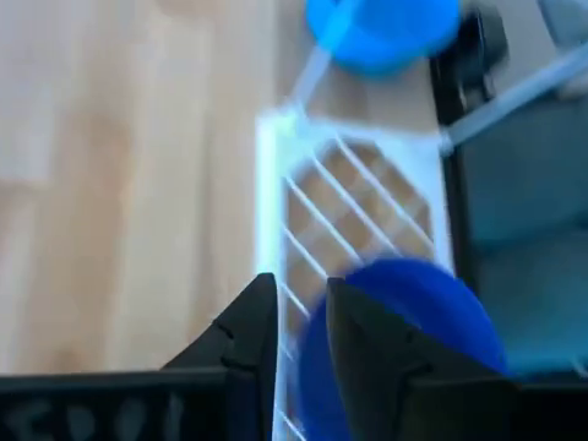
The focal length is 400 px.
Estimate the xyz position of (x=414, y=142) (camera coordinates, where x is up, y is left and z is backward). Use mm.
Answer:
(59, -90, -305)

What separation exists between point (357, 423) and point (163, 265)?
0.173 metres

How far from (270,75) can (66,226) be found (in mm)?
172

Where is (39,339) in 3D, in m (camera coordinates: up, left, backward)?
(-0.062, 0.132, -0.196)

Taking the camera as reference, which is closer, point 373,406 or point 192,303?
point 373,406

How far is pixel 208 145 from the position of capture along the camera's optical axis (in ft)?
0.846

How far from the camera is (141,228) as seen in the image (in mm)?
229

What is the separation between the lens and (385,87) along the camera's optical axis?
324 millimetres

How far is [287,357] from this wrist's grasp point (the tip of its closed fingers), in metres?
0.130

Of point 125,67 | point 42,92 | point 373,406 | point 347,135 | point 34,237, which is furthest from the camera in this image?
point 347,135

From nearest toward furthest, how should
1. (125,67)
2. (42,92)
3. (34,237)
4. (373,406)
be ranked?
(373,406), (34,237), (42,92), (125,67)

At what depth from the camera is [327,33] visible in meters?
0.291

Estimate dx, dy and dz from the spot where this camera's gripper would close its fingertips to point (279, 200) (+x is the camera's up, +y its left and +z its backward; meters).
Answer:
(0.033, 0.013, -0.145)

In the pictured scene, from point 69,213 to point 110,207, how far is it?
2.2 centimetres

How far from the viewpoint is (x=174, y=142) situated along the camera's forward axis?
0.250m

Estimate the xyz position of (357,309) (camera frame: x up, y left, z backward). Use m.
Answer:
(-0.019, -0.013, -0.085)

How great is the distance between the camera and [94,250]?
0.217 metres

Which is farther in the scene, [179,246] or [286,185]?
[286,185]

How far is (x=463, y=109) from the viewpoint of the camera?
0.333 meters

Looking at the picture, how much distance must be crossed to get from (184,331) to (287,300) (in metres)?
0.062

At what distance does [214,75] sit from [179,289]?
14.9 cm

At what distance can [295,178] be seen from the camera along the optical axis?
262 millimetres

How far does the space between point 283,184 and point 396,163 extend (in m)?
0.090

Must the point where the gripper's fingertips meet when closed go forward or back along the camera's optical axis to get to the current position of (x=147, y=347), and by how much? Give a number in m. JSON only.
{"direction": "forward", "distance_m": 0.103}

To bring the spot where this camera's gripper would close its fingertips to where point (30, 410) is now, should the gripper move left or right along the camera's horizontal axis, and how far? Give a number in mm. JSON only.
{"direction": "left", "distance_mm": 28}

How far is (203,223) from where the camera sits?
24.3cm

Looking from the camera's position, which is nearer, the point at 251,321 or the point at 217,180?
the point at 251,321
